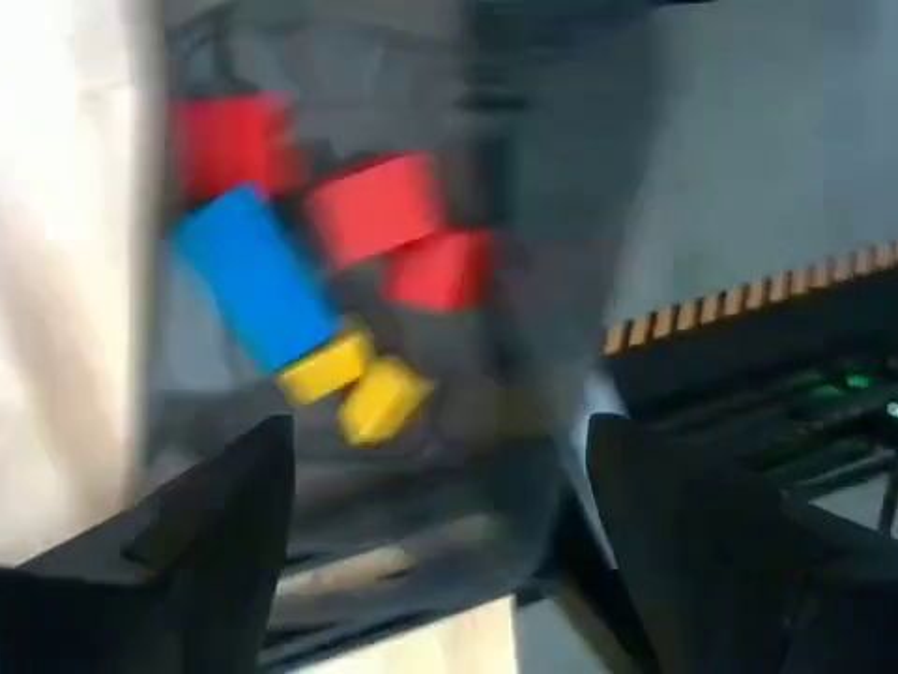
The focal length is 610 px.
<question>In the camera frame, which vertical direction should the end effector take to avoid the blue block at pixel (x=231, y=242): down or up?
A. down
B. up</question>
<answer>A</answer>
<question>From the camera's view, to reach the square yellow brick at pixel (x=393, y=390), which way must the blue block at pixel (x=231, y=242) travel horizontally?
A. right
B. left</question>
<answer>A</answer>
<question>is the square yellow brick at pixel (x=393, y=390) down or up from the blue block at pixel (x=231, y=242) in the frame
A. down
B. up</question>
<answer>A</answer>
